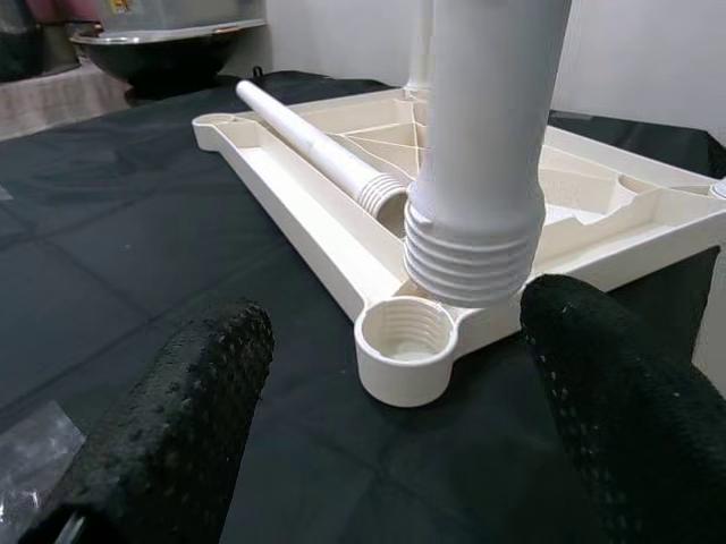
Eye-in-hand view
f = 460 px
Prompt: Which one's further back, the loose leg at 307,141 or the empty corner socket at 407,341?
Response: The loose leg is the farther one.

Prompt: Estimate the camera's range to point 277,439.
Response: 23.8 centimetres from the camera.

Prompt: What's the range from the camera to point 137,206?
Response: Roughly 45.3 centimetres.

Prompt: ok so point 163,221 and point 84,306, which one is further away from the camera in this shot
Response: Point 163,221.

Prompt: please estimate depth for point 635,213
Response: Close to 37.6 centimetres.

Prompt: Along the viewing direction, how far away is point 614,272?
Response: Around 30.5 centimetres.

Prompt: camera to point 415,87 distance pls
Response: I'd estimate 67.4 centimetres.

